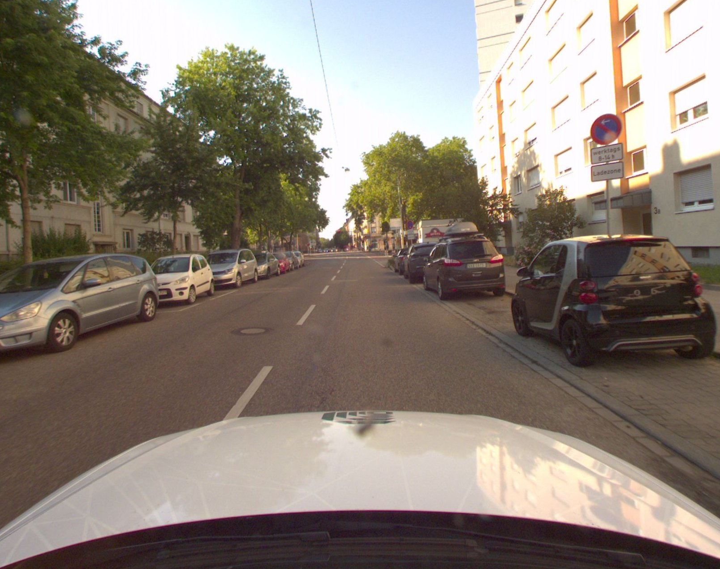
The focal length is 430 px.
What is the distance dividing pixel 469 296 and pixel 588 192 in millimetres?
12788

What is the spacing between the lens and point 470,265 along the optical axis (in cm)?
1158

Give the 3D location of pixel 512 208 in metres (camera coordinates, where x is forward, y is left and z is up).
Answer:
(31.13, -10.93, 5.46)

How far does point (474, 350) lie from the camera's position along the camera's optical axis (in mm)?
6326

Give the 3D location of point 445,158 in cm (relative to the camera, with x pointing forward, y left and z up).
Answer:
(6840, -1366, 1997)

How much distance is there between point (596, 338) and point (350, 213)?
2804 inches

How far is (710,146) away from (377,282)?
1232cm

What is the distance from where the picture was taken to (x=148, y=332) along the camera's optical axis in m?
8.48

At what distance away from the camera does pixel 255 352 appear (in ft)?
21.6

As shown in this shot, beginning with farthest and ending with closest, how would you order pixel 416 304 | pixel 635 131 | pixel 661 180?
pixel 635 131, pixel 661 180, pixel 416 304

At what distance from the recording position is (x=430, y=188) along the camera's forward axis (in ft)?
206

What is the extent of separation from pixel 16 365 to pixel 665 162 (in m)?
19.0

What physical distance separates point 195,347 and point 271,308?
437 centimetres

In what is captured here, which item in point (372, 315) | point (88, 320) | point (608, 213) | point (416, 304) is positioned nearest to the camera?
point (88, 320)

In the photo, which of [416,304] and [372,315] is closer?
[372,315]

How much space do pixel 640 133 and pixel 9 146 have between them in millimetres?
21829

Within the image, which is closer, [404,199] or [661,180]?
[661,180]

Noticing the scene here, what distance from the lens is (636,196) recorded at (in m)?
16.2

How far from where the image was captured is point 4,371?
614cm

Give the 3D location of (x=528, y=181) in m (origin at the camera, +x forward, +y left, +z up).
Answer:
(29.86, -11.64, 7.06)

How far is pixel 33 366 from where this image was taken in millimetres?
6284

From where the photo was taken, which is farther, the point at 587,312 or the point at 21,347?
the point at 21,347

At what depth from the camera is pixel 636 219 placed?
18.3 metres
